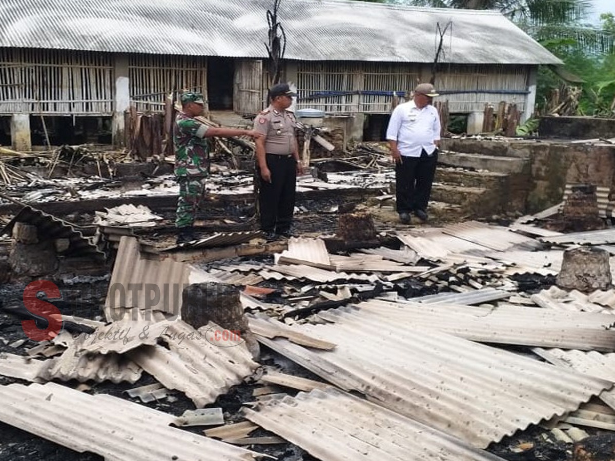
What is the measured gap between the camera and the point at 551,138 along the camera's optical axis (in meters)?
11.2

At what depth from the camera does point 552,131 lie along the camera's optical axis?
38.7ft

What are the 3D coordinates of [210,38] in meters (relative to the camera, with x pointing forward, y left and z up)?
(19.49, 2.73, 5.39)

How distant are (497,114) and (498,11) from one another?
31.6 feet

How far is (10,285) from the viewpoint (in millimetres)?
5848

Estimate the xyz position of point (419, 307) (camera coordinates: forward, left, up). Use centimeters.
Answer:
(505, -81, -56)

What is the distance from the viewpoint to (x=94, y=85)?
716 inches

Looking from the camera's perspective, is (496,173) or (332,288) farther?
(496,173)

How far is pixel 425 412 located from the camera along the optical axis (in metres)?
3.43

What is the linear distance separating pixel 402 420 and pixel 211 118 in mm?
14782

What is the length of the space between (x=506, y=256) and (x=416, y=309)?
2.24 metres

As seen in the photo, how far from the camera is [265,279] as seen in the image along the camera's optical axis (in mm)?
5894

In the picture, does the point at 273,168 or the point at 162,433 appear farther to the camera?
the point at 273,168

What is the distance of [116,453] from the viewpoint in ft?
9.73

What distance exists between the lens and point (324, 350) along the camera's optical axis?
13.6 ft

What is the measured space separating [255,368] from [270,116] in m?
3.60

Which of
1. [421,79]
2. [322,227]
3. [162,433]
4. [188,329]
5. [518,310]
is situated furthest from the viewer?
[421,79]

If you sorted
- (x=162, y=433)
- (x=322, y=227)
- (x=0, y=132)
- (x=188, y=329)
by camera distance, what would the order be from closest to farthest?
(x=162, y=433) → (x=188, y=329) → (x=322, y=227) → (x=0, y=132)

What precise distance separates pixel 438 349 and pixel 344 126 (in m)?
13.0

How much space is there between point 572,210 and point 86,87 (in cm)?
1382

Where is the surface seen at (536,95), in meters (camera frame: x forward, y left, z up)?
(27.57, -8.98, 5.31)

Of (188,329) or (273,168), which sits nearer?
(188,329)

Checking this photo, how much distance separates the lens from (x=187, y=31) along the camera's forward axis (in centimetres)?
1956
